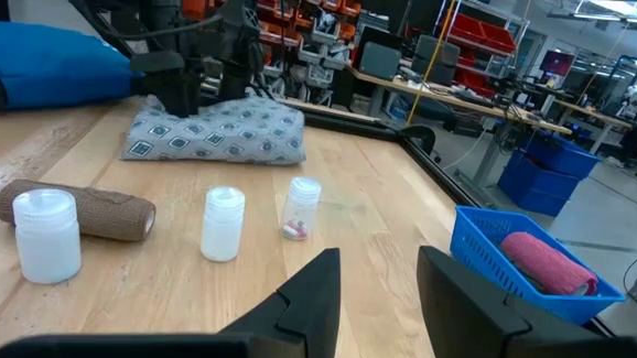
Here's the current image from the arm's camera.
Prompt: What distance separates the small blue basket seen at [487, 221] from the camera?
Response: about 44.4 centimetres

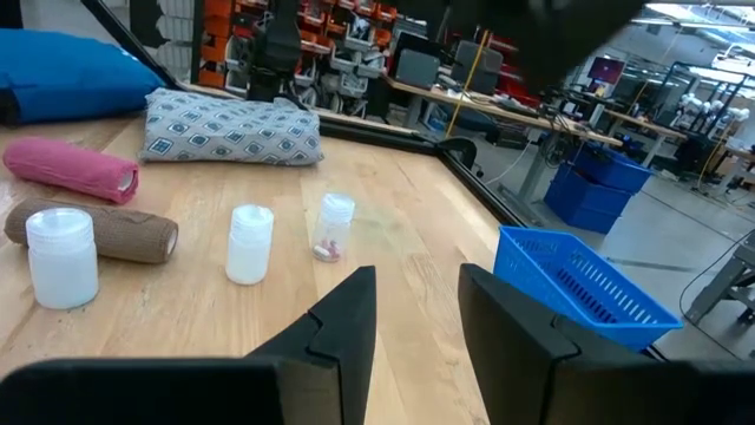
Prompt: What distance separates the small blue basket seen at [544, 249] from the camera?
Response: about 45.3 centimetres

